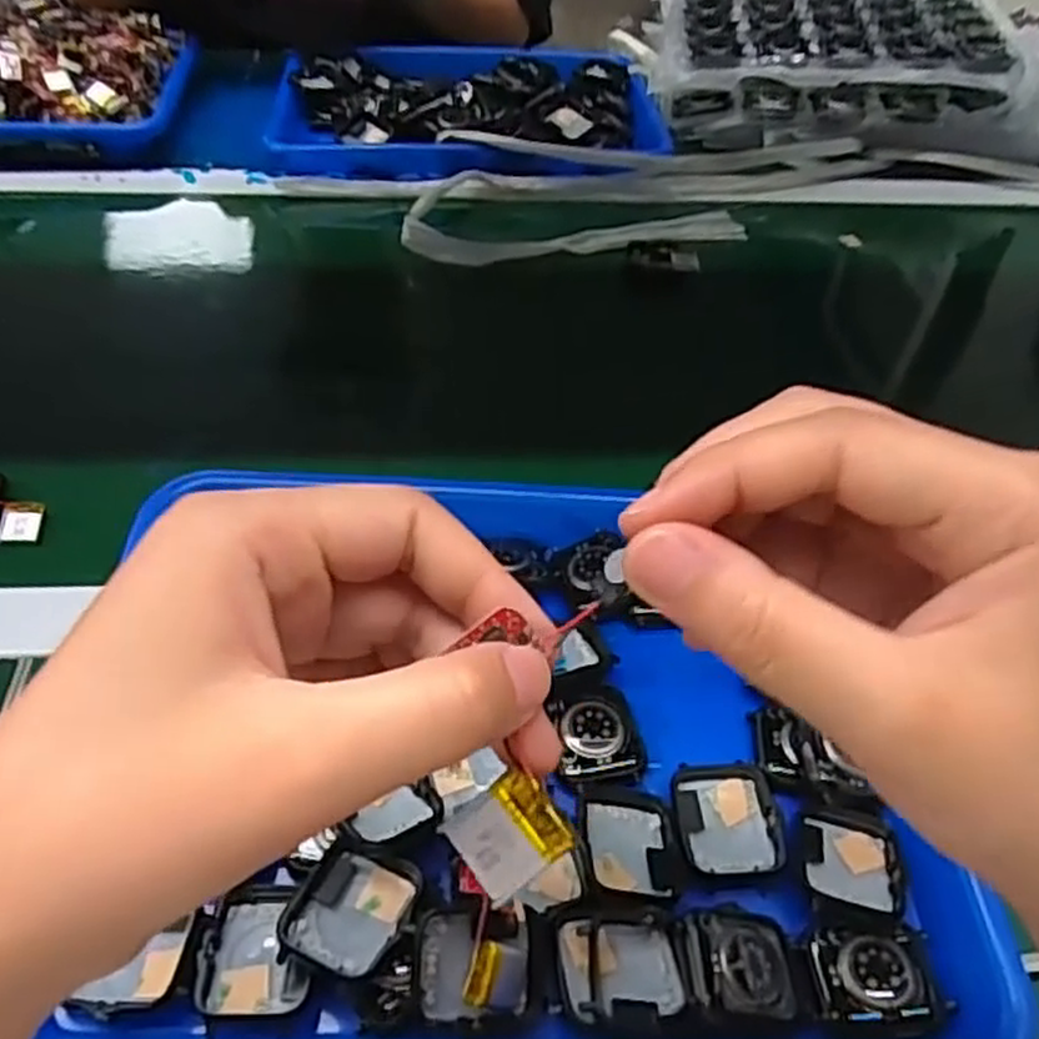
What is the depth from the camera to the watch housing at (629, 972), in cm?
29.0
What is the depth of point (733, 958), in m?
0.288
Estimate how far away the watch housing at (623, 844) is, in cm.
32.2
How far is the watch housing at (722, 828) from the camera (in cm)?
33.5
